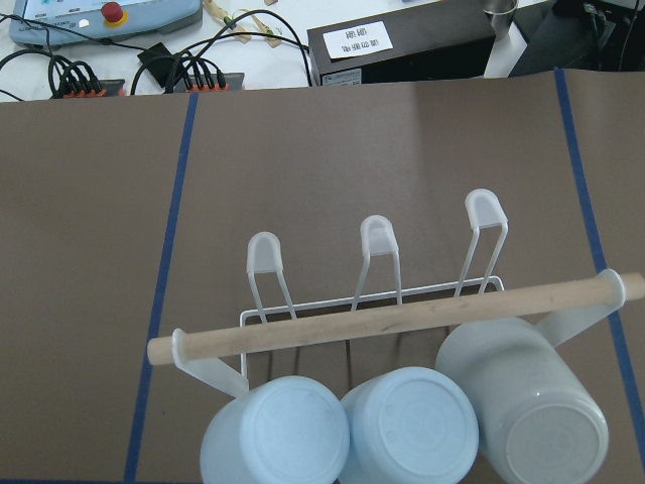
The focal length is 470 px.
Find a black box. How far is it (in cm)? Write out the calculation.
Position in the image: (441, 39)
Edge pixels: (309, 47), (493, 36)
Span in the image = √((493 - 309)² + (47 - 36)²) = 184 px
Real span ≈ 23.0 cm
Depth = focal length × real span / span in the image = 470 × 23.0 / 184 = 58.8 cm
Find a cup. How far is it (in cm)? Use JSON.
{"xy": [542, 428], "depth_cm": 21.6}
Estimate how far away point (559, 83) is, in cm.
49.6
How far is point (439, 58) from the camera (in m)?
0.592
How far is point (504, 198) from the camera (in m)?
0.448
